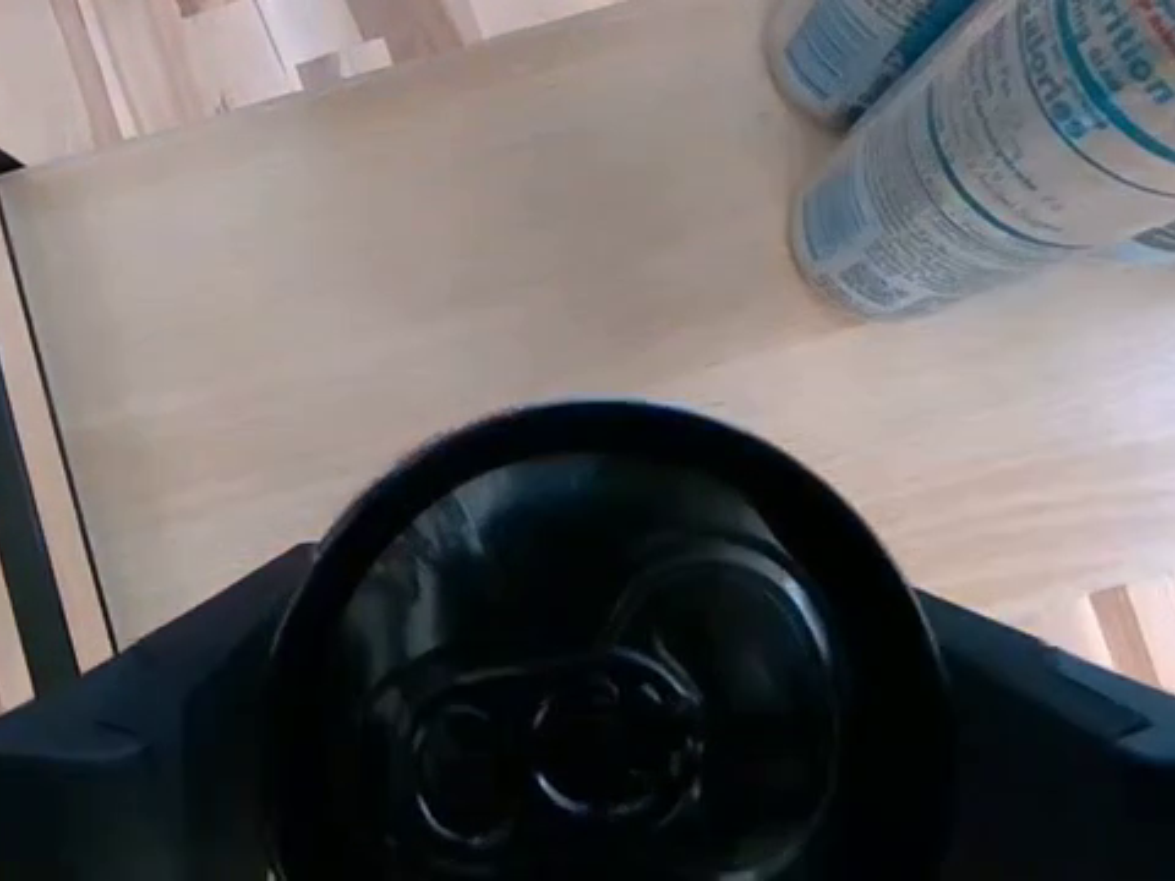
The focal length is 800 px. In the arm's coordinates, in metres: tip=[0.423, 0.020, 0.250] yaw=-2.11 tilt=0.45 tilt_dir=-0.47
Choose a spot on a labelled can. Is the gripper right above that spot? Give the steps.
Labelled can: pixel (1080, 123)
Spot straight below the gripper: (582, 575)
Offset right in the picture ≈ 0.074 m
Offset up in the picture ≈ 0.065 m
Picture right, in the arm's axes = (cos(yaw), sin(yaw)) = (cos(-2.11), sin(-2.11)) = (-0.513, -0.858)
Picture up, in the arm's axes = (-sin(yaw), cos(yaw)) = (0.858, -0.513)
Move = offset right × picture right + offset up × picture up = 0.074 × (-0.513, -0.858) + 0.065 × (0.858, -0.513) = (0.018, -0.097) m
New position = tip + move = (0.423, 0.020) + (0.018, -0.097) = (0.441, -0.077) m
Length of the move = √(0.018² + (-0.097)²) = 0.099 m
Lined up (within 0.02 m)? 0.099 ≥ 0.02, so no
